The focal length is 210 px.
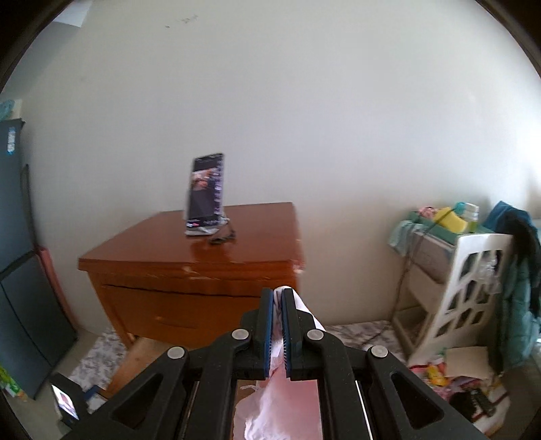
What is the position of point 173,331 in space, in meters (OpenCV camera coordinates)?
(-0.208, 0.193, 0.367)

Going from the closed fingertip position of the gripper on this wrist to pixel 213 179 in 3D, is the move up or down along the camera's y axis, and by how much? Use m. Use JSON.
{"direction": "up", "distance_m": 0.152}

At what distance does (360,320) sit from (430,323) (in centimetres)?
36.3

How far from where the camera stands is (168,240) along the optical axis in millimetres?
378

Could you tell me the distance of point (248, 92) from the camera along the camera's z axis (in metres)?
0.53

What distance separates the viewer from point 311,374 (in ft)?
0.21

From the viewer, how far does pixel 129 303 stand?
0.35m

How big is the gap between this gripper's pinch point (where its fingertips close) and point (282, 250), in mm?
173

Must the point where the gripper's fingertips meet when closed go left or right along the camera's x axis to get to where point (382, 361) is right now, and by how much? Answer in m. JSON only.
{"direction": "right", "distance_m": 0.037}

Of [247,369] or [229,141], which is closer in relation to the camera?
[247,369]

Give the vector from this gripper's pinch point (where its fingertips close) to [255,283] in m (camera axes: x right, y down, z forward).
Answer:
(-0.029, 0.032, 0.178)

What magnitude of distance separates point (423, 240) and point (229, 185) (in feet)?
2.02

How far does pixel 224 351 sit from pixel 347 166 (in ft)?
2.09

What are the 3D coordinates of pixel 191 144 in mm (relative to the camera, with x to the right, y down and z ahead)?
(-269, -307, 595)

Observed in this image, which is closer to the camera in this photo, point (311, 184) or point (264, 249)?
point (264, 249)

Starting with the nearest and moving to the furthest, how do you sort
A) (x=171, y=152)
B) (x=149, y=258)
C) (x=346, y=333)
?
1. (x=149, y=258)
2. (x=171, y=152)
3. (x=346, y=333)

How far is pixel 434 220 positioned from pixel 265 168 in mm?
537

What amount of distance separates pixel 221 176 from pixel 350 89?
50.1 centimetres

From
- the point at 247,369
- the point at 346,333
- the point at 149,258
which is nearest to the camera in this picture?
the point at 247,369

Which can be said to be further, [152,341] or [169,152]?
[169,152]

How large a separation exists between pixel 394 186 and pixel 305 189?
30.6cm

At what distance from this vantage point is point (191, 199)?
0.39m

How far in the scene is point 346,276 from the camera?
0.72 metres

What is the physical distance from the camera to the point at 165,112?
0.55 meters

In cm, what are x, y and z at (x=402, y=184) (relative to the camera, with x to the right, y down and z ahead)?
(43.4, -18.3, 59.1)

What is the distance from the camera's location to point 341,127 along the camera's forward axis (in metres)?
0.55

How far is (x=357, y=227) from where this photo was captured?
0.65 metres
